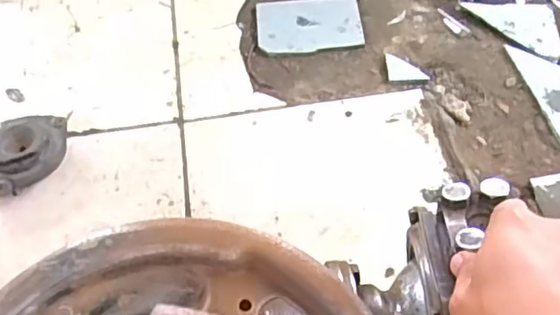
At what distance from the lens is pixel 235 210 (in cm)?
83.9

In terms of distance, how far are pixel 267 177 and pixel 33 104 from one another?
0.400 metres

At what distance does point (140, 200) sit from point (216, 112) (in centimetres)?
19.1

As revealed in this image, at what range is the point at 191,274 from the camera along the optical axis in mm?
393

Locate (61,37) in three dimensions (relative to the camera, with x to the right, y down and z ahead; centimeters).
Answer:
(-38.0, -20.8, 101.4)

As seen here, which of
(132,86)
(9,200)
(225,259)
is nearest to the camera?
(225,259)

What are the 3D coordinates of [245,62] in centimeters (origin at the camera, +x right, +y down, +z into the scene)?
(-5.8, -15.9, 98.1)

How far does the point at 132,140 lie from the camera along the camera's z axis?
2.975 feet

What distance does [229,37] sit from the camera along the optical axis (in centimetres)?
101.3

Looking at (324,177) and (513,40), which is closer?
(324,177)

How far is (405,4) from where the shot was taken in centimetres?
105.1

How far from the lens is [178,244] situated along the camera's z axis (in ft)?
1.270

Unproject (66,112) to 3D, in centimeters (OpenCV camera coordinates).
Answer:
(-34.0, -7.1, 92.5)

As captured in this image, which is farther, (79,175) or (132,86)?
(132,86)

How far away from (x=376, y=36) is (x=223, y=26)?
0.266 m

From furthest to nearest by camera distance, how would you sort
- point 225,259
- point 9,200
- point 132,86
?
point 132,86 > point 9,200 > point 225,259

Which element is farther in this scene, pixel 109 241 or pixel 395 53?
pixel 395 53

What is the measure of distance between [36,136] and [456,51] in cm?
68.2

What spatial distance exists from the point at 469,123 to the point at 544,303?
699 millimetres

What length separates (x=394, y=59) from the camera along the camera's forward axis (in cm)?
97.1

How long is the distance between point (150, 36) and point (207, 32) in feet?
0.325

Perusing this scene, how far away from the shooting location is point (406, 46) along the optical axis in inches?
39.20

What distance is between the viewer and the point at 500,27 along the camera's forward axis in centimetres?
99.6
